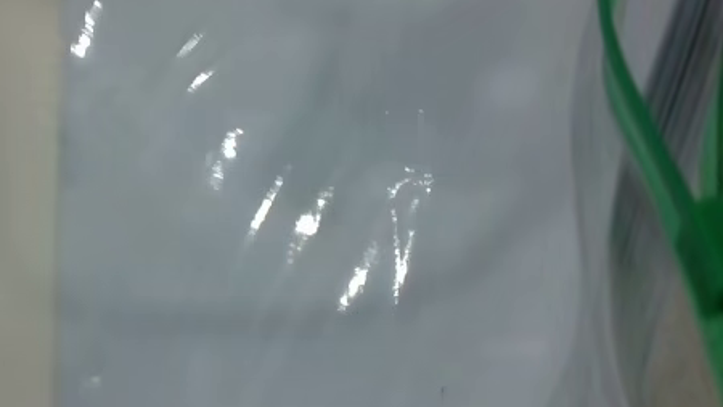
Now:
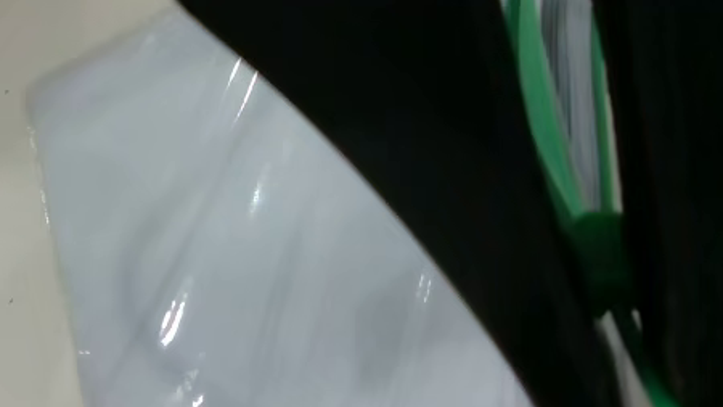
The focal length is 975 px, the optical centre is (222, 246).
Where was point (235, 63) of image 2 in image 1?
[16, 89]
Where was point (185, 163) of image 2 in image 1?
out of view
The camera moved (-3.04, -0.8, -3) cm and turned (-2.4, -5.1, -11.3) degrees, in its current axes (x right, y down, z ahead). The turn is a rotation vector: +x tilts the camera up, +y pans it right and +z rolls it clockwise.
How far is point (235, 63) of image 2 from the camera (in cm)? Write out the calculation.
In image 1: (16, 89)
Lens distortion: small
Without the rotation = (16, 89) rotated by (2.4, 5.1, 11.3) degrees = (142, 21)
Parallax in x = 142 - 235 = -93 px
Pixels from centre = 142 - 222 = -80 px
Depth = (focal length * move right - pixels from centre * move ahead) / parallax = (975 * (-3.04) - (-80) * (-3)) / (-93) = (-2964 - 240) / (-93) = -3204 / (-93) = 34.5 cm
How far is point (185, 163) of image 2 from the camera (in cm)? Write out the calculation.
In image 1: out of view, so can't triangulate
Depth ~ 34.1 cm
